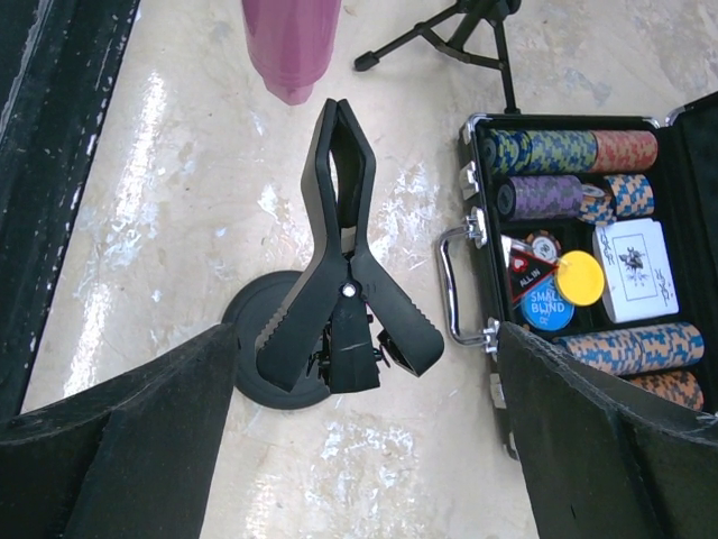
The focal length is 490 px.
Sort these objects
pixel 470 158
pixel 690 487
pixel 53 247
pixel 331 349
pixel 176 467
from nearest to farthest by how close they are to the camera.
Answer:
pixel 690 487
pixel 176 467
pixel 331 349
pixel 53 247
pixel 470 158

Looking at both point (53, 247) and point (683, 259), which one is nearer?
point (53, 247)

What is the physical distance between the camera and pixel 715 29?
56.4 cm

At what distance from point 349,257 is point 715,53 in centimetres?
64.5

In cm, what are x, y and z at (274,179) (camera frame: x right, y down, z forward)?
(-7.2, -7.7, 41.8)

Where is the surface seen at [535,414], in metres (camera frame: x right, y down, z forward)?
(0.043, 0.035, 0.117)

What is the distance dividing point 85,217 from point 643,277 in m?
0.482

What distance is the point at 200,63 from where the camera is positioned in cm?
42.4

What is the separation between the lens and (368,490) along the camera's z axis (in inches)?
15.13

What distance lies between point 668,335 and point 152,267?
439mm

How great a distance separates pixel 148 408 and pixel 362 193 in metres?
0.076

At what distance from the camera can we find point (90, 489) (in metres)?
0.077

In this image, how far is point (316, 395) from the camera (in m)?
0.384

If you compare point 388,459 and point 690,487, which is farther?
point 388,459

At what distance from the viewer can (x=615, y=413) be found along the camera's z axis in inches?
3.21

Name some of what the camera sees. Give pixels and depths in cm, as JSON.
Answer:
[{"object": "spring clip", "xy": [343, 252], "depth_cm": 13.3}]

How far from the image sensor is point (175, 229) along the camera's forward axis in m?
0.393

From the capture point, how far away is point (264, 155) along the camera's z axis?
0.420 metres
